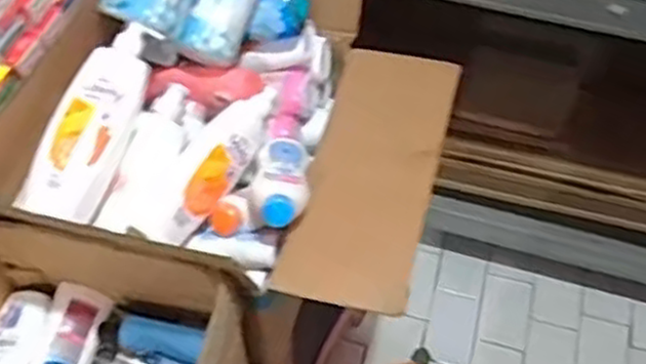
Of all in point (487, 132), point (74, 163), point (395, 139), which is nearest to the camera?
point (74, 163)

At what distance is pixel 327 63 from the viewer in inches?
41.01

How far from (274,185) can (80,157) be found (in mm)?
202

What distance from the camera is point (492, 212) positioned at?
1.438m

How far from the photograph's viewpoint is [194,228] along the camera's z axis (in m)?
0.822

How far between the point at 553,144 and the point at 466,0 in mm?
377

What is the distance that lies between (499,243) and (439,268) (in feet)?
0.449

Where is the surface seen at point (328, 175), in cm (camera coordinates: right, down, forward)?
(0.7, -0.8, 86.4)

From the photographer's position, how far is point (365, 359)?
1459 millimetres

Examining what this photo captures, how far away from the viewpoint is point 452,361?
146.7 cm

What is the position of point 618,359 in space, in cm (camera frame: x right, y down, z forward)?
(56.8, 33.8, 146.9)

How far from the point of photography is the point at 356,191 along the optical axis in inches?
33.83

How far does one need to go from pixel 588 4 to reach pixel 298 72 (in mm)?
382

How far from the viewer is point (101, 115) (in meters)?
0.805

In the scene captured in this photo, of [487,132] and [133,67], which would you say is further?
[487,132]

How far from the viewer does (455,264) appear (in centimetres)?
155.8

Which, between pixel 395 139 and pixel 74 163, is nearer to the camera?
pixel 74 163

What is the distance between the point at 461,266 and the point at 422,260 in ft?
0.264

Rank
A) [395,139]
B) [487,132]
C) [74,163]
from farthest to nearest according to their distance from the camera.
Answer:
[487,132] → [395,139] → [74,163]

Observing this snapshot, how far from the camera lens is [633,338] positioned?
4.886ft

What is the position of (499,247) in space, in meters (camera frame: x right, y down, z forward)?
(0.351, 0.129, 1.507)

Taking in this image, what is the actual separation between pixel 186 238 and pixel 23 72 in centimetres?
24.4

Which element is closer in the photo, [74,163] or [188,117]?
[74,163]
